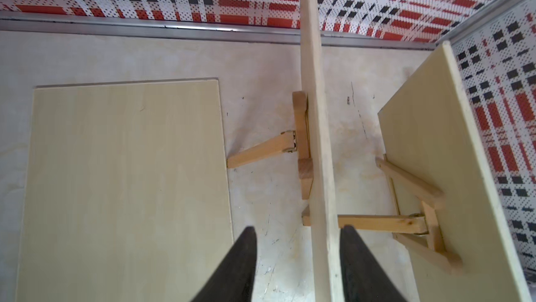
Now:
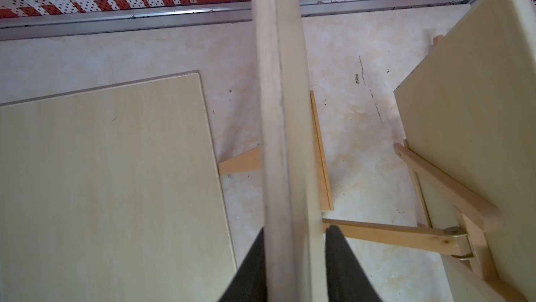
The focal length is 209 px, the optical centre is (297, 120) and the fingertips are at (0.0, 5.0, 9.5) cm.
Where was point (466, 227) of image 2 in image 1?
[424, 211]
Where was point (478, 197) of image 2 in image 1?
[432, 186]
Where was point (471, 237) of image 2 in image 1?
[427, 219]
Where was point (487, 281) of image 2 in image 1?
[437, 251]
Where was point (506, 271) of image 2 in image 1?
[450, 243]
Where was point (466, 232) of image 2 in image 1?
[424, 215]
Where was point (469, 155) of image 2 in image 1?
[427, 157]
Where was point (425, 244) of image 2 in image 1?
[395, 226]
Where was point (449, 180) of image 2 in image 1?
[414, 178]
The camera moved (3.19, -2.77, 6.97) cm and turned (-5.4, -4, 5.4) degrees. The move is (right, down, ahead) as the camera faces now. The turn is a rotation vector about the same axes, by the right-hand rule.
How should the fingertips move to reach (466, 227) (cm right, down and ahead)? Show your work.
In image 1: (424, 211)
Lens distortion: small
Without the rotation = (424, 211) rotated by (5.4, 4, -5.4) degrees = (447, 179)
Disparity in y = 179 - 227 = -48 px
Pixels from centre = 179 - 120 = 59 px
Depth = (focal length * move down - pixels from centre * move ahead) / disparity = (209 * (-2.77) - 59 * 6.97) / (-48) = (-578.93 - 411.23) / (-48) = -990.16 / (-48) = 20.6 cm
Right of the camera: about 16.7 cm
Down from the camera: about 9.9 cm
From the fingertips = (right, down, depth) - fingertips = (16.7, 9.9, 20.6) - (0.0, 5.0, 9.5) = (16.7, 4.9, 11.1) cm
Between the fingers? no
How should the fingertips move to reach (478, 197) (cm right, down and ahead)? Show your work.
In image 1: (432, 186)
Lens distortion: small
Without the rotation = (432, 186) rotated by (5.4, 4, -5.4) degrees = (455, 154)
Disparity in y = 154 - 197 = -43 px
Pixels from centre = 154 - 120 = 34 px
Depth = (focal length * move down - pixels from centre * move ahead) / disparity = (209 * (-2.77) - 34 * 6.97) / (-43) = (-578.93 - 236.98) / (-43) = -815.91 / (-43) = 19.0 cm
Right of the camera: about 16.5 cm
Down from the camera: about 6.6 cm
From the fingertips = (right, down, depth) - fingertips = (16.5, 6.6, 19.0) - (0.0, 5.0, 9.5) = (16.5, 1.6, 9.5) cm
Between the fingers? no
